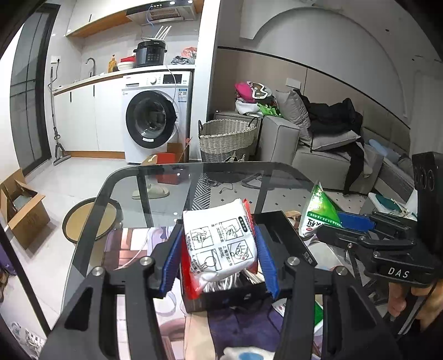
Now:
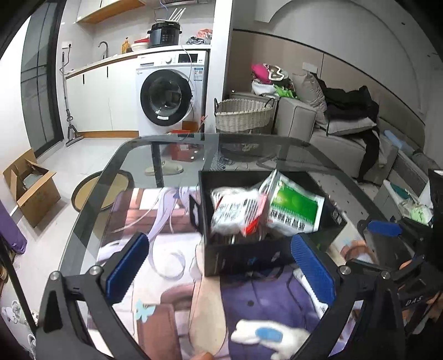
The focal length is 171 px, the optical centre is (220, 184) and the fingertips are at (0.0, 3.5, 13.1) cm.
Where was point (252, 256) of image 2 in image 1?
[225, 298]
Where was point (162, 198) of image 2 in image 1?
[151, 239]
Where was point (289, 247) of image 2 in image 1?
[265, 288]
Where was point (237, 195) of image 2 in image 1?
[215, 238]
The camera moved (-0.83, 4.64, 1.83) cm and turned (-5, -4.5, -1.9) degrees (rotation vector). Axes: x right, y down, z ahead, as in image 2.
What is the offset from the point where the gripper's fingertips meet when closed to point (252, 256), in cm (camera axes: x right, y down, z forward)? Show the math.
Same point in image 1: (225, 298)
Lens distortion: too large to triangulate
Depth by eye ≈ 16.1 cm
Right of the camera ≈ 3.2 cm
Down from the camera ≈ 7.4 cm
From the fingertips = (right, down, depth) - fingertips = (3.2, 7.4, 16.1) - (0.0, 3.5, 13.1) = (3.2, 3.9, 3.0) cm
Would closing now pinch that exact spot? no
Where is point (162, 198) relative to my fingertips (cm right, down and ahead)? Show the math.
Same point in image 1: (151, 239)
Lens distortion: too large to triangulate
Depth by eye ≈ 28.2 cm
Right of the camera ≈ -10.0 cm
Down from the camera ≈ 2.5 cm
From the fingertips = (right, down, depth) - fingertips = (-10.0, 2.5, 28.2) - (0.0, 3.5, 13.1) = (-10.0, -1.0, 15.1) cm
Would closing now pinch that exact spot? no
